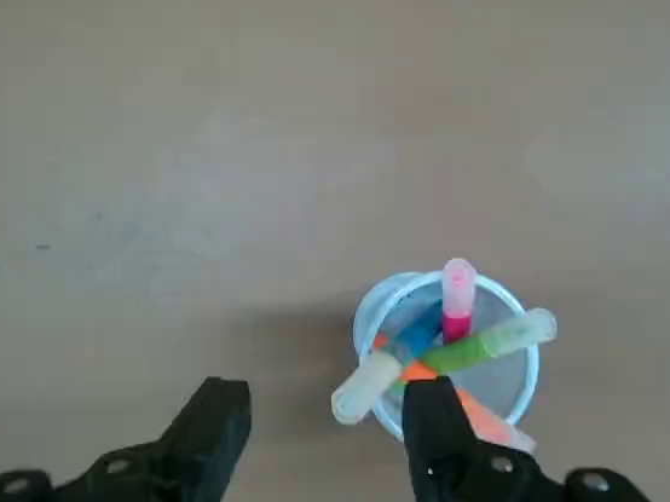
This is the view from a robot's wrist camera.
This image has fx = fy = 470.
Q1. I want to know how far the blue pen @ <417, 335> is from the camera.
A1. around 24.6 centimetres

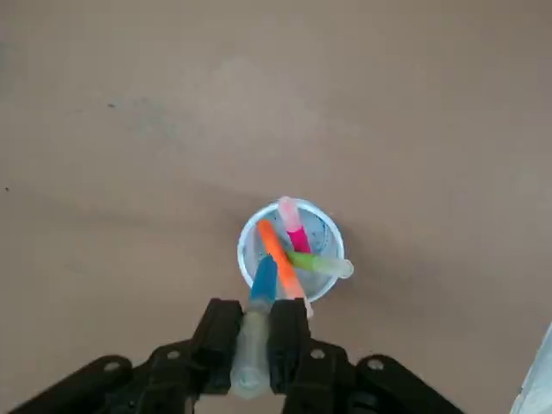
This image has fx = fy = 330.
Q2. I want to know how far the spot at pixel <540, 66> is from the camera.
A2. around 34.2 centimetres

